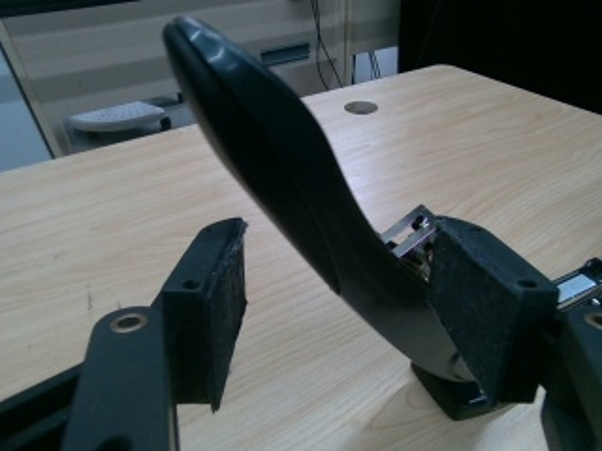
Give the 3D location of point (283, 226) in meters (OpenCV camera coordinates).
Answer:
(-0.005, 0.000, 0.104)

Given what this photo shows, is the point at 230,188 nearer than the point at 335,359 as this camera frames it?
No

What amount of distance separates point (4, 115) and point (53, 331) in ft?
4.020

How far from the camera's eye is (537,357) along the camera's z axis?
7.3 cm

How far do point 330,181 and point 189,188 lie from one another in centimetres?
37.5

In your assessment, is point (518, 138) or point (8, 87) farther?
point (8, 87)

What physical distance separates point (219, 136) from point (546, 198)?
413mm

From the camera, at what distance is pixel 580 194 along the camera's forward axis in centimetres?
40.9

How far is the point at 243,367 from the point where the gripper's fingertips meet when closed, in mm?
184

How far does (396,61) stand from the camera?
6.217ft

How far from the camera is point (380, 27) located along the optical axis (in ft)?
5.702

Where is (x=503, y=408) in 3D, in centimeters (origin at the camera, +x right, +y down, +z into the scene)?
(11.9, 10.8, 24.1)

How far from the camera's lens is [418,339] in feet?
0.516

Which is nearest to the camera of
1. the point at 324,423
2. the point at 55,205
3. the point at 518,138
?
the point at 324,423

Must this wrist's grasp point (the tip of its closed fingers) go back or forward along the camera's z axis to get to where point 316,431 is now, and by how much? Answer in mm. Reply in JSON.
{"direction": "forward", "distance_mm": 121}

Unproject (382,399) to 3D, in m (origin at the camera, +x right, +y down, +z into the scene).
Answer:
(0.050, 0.106, 0.248)

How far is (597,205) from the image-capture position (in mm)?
393

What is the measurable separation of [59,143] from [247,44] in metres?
0.774

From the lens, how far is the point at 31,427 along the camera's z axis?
0.060 metres

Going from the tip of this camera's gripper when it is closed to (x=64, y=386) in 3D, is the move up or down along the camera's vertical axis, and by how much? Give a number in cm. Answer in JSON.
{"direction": "down", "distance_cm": 1.8}

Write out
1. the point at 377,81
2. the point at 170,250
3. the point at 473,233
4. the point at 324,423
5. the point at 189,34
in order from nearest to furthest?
the point at 189,34 → the point at 473,233 → the point at 324,423 → the point at 170,250 → the point at 377,81

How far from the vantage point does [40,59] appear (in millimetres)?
1226

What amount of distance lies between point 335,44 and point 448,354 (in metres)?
1.711

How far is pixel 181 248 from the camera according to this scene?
366 mm

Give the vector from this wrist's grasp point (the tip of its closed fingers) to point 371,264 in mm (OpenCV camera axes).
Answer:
(13, 4, 8)

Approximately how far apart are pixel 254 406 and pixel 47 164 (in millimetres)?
425

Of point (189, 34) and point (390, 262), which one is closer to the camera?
point (189, 34)
